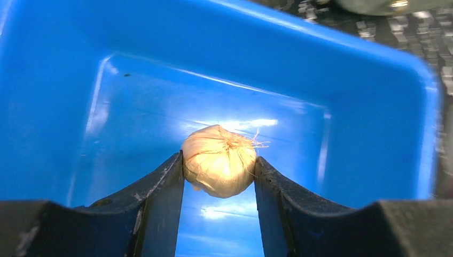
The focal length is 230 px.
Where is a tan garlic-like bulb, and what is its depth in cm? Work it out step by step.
Location: (219, 153)
Endpoints: (206, 191), (229, 132)
Size in pixels = √((229 - 206)² + (191 - 132)²) = 63 px
Actual size ≈ 3.8 cm
Depth = focal length × actual size / size in pixels = 230 × 3.8 / 63 = 13.9 cm
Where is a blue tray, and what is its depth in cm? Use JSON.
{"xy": [126, 72], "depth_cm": 28.7}
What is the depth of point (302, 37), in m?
0.21
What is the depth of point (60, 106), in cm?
23.1
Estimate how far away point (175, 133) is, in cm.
29.7
